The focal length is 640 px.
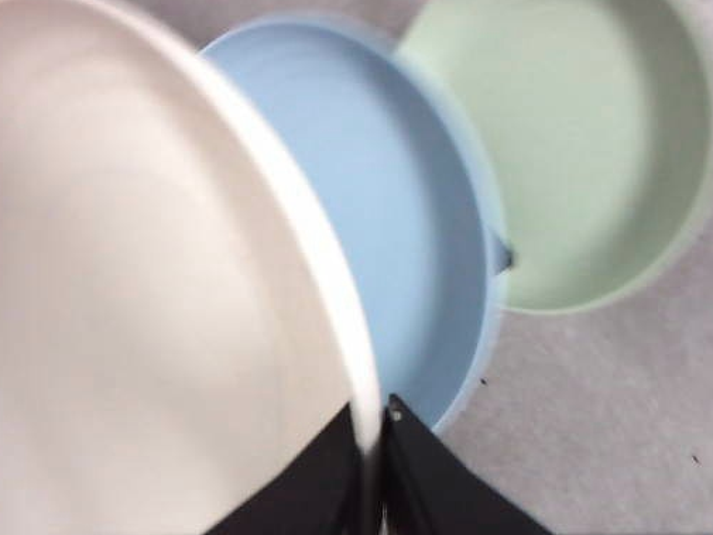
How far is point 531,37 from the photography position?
1.162 feet

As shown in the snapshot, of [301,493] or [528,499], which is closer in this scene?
[301,493]

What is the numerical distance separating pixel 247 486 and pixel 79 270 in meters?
0.076

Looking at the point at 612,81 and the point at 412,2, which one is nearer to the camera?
the point at 612,81

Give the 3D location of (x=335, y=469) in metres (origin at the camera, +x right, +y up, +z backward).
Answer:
(-0.003, -0.031, -0.097)

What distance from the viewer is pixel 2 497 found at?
0.646 feet

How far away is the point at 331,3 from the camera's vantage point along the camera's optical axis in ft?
1.569

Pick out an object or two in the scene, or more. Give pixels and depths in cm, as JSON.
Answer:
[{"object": "plate", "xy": [112, 314], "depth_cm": 17.8}]

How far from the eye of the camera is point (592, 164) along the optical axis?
0.352m

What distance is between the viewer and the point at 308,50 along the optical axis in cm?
28.1

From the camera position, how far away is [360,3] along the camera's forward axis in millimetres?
478

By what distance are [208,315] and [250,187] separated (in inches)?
1.41

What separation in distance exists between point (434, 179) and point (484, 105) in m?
0.131

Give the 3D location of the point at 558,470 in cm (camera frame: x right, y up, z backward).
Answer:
(12.6, -12.7, -39.5)

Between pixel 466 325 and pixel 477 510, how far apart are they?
174 millimetres

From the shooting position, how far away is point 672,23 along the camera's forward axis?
316mm

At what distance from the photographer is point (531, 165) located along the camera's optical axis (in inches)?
14.57

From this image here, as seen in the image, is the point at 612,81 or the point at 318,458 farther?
the point at 612,81
